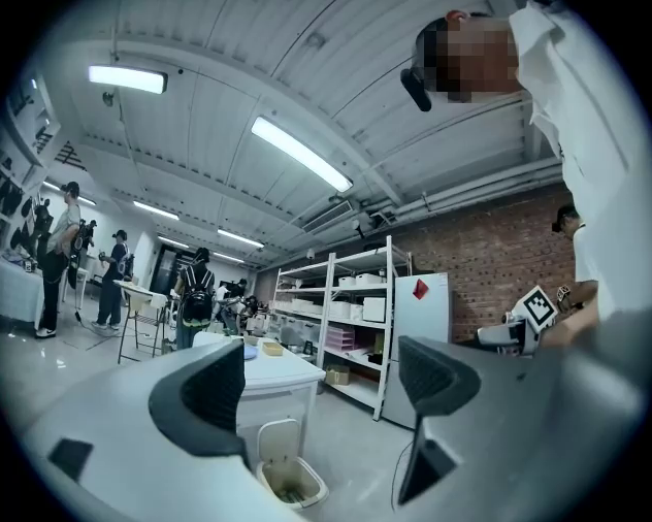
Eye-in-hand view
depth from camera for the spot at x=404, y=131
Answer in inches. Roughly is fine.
About 51 inches.

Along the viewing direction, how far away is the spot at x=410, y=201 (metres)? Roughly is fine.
About 2.34 metres.

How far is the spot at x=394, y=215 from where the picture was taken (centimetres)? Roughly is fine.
About 224 centimetres.

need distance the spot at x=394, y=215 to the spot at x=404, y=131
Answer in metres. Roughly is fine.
About 1.19 metres.

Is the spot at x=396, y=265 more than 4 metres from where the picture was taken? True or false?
False.

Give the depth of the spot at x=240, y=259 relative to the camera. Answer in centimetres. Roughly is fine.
About 513 centimetres.

